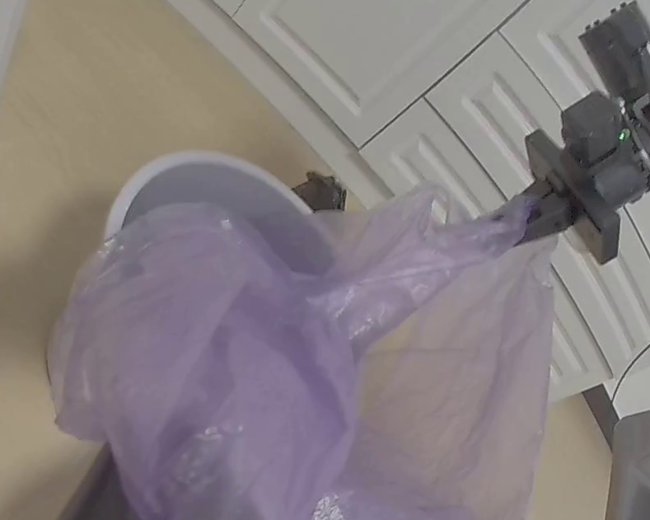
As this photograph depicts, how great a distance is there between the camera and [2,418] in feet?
1.050

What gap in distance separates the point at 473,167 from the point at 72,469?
2.723 ft

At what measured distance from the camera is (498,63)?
2.451 feet

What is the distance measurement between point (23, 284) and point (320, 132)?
710mm

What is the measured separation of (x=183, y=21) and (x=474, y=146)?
686 millimetres

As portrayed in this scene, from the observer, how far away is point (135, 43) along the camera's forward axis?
2.308 feet

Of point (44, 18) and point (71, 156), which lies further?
point (44, 18)

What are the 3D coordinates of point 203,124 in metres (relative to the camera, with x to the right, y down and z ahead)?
(-0.211, -0.246, 0.733)

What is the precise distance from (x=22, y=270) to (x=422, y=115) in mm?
749

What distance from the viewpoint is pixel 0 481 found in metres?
0.297

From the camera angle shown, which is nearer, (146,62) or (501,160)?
(146,62)

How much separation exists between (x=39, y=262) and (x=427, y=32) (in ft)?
2.462

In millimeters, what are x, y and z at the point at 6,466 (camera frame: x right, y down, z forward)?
(-273, 208, 306)

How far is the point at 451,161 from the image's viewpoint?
2.868ft

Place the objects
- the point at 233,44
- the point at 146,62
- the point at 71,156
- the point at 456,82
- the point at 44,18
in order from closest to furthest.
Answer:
the point at 71,156, the point at 44,18, the point at 146,62, the point at 456,82, the point at 233,44

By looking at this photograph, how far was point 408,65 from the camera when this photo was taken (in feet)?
2.621

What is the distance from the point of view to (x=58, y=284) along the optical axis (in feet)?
1.366

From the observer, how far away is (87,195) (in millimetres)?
491

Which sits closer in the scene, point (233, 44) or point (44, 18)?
point (44, 18)

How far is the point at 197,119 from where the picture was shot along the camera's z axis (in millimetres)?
726

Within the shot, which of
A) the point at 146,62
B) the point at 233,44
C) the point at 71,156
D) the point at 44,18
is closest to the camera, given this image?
the point at 71,156

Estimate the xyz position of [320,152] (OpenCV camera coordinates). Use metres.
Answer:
(-0.003, -0.236, 0.966)

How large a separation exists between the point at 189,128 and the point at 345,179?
0.402 m
